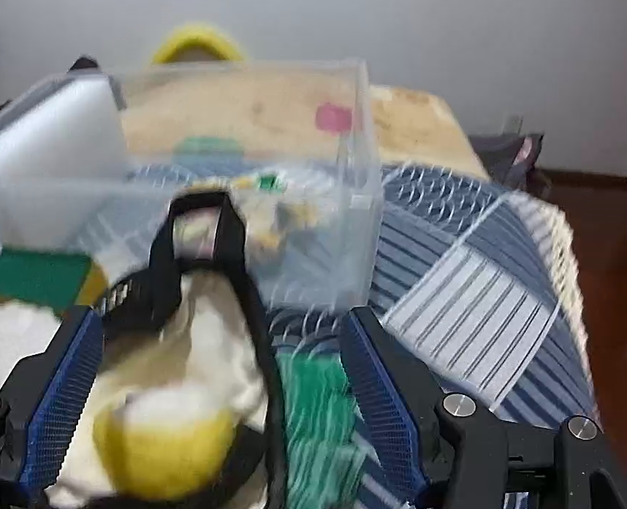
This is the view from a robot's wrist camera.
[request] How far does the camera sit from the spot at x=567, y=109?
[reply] 1.634 m
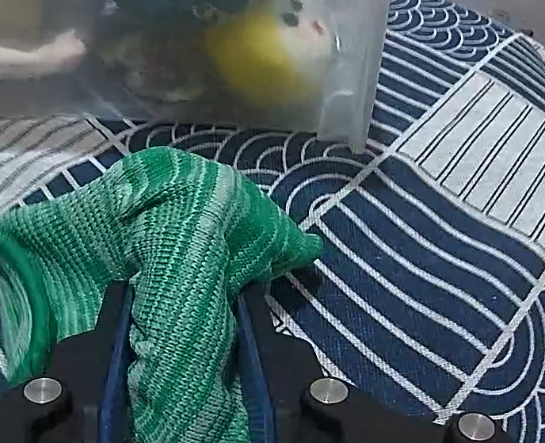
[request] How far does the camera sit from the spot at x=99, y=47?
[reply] 0.155 m
